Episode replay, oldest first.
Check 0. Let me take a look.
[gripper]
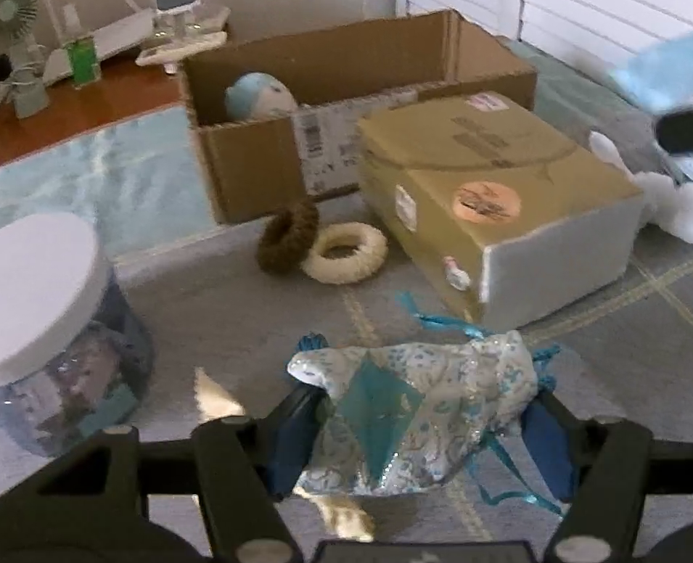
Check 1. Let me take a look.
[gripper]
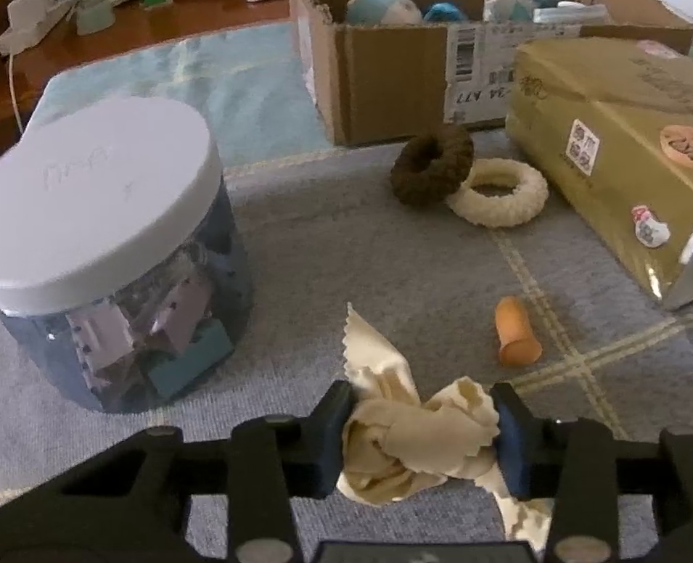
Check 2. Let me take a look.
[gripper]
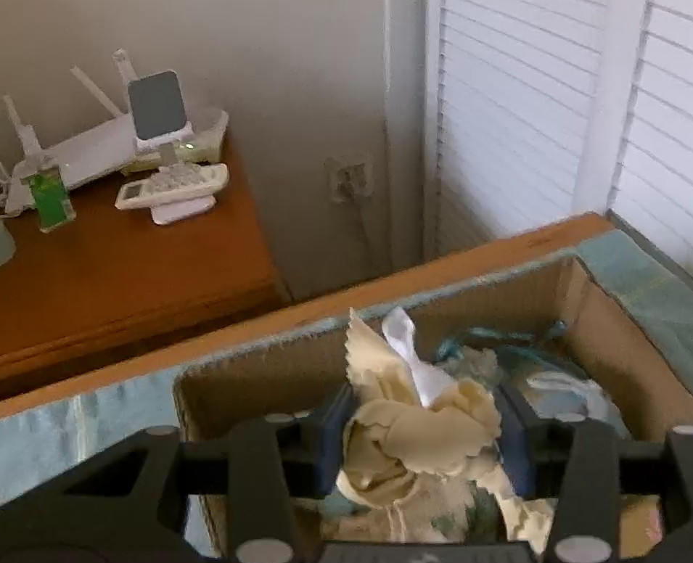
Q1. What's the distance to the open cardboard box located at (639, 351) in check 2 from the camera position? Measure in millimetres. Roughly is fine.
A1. 248

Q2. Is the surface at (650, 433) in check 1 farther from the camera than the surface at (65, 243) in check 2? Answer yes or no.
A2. No.

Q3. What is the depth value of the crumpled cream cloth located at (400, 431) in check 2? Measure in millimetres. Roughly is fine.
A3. 127

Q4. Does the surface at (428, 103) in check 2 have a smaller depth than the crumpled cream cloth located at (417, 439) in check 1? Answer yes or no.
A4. No.

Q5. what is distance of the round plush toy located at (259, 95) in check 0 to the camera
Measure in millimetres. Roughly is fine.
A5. 348

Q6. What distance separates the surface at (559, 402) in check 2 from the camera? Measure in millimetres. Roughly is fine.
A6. 238

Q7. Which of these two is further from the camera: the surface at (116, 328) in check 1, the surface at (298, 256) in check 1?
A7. surface at (298, 256) in check 1

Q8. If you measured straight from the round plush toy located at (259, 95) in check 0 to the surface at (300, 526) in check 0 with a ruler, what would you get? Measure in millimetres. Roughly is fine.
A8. 270

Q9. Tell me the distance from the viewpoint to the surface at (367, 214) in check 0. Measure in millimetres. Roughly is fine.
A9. 323

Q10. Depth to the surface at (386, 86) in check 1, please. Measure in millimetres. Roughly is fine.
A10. 251

